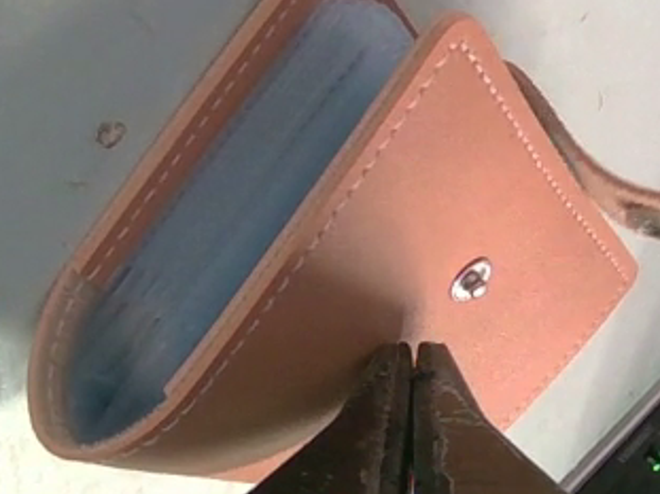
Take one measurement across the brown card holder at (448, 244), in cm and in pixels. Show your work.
Physical size ≈ 6.8 cm
Edge pixels: (218, 474), (517, 70)
Size in pixels = √((517 − 218)² + (474 − 70)²) = 503 px
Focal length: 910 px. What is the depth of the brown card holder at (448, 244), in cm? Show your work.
Depth = focal length × physical size / size in pixels = 910 × 6.8 / 503 = 12.3 cm
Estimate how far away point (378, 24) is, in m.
0.133
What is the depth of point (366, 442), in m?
0.098
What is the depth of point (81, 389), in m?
0.119
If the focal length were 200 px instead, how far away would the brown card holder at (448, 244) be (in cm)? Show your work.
Depth = focal length × physical size / size in pixels = 200 × 6.8 / 503 = 2.7 cm
